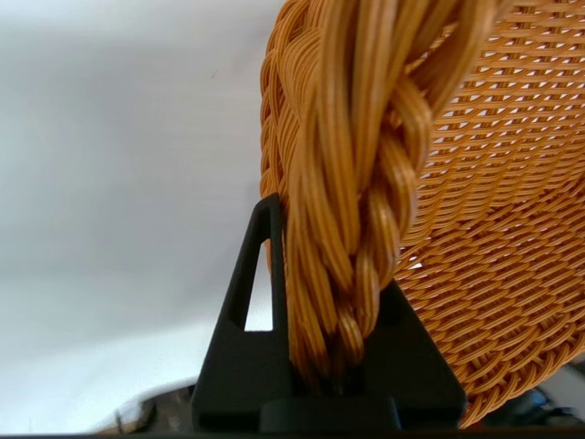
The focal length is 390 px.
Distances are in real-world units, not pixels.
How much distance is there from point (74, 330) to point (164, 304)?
5.3 cm

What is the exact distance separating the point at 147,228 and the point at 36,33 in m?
0.106

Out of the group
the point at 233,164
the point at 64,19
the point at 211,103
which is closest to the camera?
the point at 64,19

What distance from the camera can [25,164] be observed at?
6.87 inches

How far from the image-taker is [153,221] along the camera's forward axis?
0.220 m

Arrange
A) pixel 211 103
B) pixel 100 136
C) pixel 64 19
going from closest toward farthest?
1. pixel 64 19
2. pixel 100 136
3. pixel 211 103

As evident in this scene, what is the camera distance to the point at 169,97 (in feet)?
0.648

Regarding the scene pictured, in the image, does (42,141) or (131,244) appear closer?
(42,141)

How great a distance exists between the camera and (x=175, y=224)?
0.228 metres

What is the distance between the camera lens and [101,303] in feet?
0.733

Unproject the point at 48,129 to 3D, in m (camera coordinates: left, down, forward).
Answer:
(0.111, -0.041, 0.174)

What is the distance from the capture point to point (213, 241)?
248 millimetres

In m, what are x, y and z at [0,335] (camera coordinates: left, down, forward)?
(0.155, 0.062, 0.199)

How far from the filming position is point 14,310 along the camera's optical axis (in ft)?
0.649

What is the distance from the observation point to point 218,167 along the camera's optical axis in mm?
229

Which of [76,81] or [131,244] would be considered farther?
[131,244]

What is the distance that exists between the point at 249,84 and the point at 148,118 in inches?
2.31

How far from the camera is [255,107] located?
8.89 inches

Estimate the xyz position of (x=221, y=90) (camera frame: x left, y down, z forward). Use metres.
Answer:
(0.038, -0.069, 0.211)

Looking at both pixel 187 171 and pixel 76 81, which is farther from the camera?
pixel 187 171

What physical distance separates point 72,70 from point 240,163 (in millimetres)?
98

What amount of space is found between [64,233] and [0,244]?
0.091 ft

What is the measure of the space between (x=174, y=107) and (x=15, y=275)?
0.118 metres
